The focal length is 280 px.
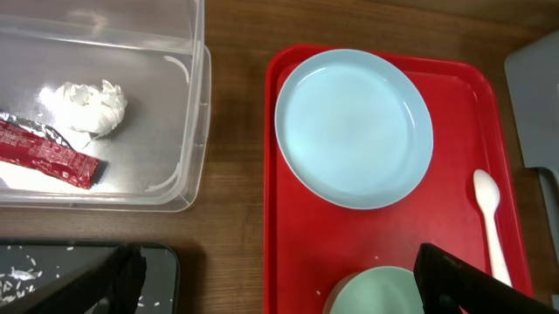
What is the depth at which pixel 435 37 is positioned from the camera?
1.299 ft

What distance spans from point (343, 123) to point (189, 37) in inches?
8.04

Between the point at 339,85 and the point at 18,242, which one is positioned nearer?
the point at 18,242

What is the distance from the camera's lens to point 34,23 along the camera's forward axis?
29.9 centimetres

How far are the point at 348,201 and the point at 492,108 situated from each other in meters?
0.240

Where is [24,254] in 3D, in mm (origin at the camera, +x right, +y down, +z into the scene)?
(-228, 86, 251)

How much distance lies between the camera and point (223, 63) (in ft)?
1.089

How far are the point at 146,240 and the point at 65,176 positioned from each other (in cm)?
9.5

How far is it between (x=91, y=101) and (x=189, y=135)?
0.305 feet

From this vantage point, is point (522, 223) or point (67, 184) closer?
point (67, 184)

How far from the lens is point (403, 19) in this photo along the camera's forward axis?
1.293ft

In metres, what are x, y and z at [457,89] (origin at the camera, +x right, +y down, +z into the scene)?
(0.240, -0.092, 0.379)

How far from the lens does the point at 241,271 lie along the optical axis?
28.2 cm

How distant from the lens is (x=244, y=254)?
0.939 feet

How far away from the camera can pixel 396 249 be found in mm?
312

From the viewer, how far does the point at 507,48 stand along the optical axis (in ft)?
1.363

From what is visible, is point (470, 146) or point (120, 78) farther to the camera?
point (470, 146)
